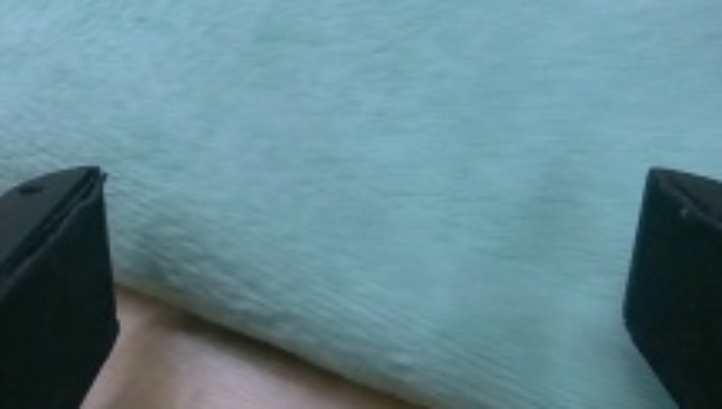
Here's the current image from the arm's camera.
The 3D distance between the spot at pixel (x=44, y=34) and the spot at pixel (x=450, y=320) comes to 9.3 cm.
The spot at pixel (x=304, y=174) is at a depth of 12.6 cm.
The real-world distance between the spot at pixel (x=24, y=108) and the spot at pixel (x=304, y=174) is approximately 4.8 cm.
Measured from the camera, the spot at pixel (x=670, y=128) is 13.8 cm away.
